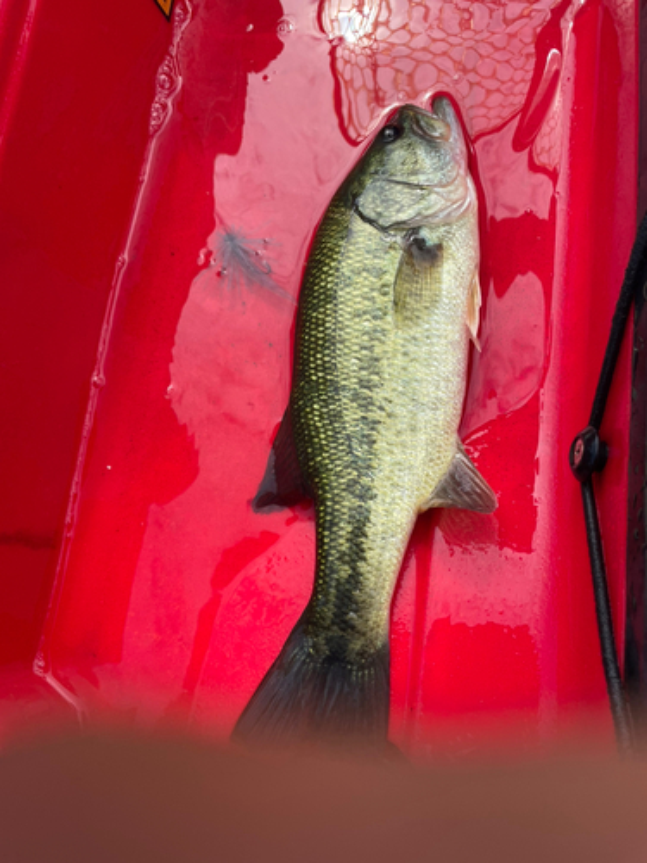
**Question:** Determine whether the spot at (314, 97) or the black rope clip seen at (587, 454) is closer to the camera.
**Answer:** black rope clip seen at (587, 454)

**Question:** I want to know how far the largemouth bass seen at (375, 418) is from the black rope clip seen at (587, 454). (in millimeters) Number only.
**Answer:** 112

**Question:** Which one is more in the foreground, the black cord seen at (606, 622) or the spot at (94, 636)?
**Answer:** black cord seen at (606, 622)

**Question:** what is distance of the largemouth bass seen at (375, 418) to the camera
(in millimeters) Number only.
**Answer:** 453

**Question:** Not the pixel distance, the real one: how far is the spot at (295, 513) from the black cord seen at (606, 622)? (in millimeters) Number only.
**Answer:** 187

